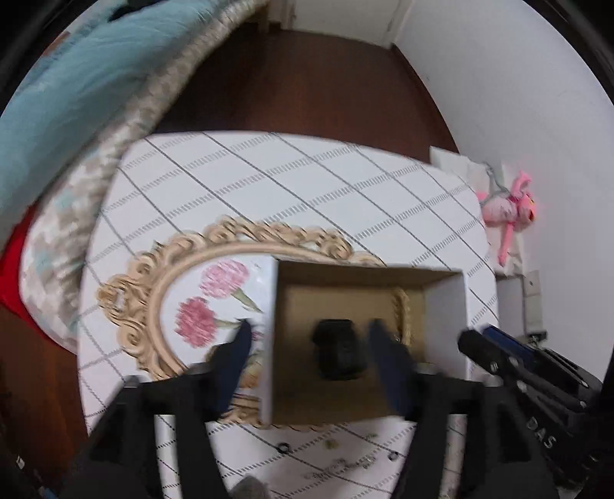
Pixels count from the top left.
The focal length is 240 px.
Q1. Of the tabletop at pixel (307, 180) and the box at pixel (447, 319), which one is farther from the camera?
A1. tabletop

Q2. Of the surface at (388, 245) and the surface at (178, 360), which one is farther from the camera?
A2. surface at (388, 245)

Q3. Please tell me the depth of the surface at (219, 449) as seen from the camera. Use millimetres.
A3. 166

Q4. Is the camera closer to the surface at (197, 215) than to the surface at (410, 271)? (yes/no)
A4. No

Q5. Looking at this photo, what's the depth of the surface at (121, 315)? Use millimetres.
A5. 186

